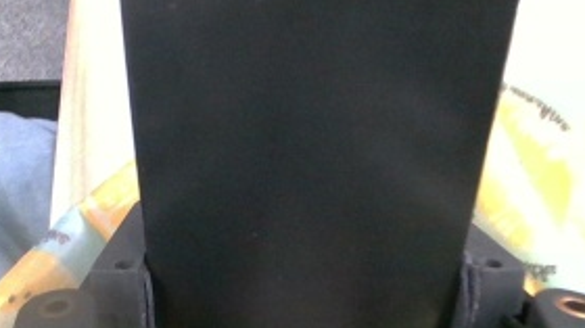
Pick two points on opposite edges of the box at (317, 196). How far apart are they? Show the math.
Actual size ≈ 5.2 cm
Edges: (143, 196), (475, 196)
Size in the image = 475 - 143 = 332 px
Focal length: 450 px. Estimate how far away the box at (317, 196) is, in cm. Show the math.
Depth = focal length · actual size / size in the image = 450 · 5.2 / 332 = 7.0 cm
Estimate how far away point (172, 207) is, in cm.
7.3
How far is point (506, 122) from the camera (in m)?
0.147
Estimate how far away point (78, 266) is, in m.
0.115
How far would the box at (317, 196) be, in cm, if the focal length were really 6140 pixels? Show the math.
Depth = focal length · actual size / size in the image = 6140 · 5.2 / 332 = 96.2 cm
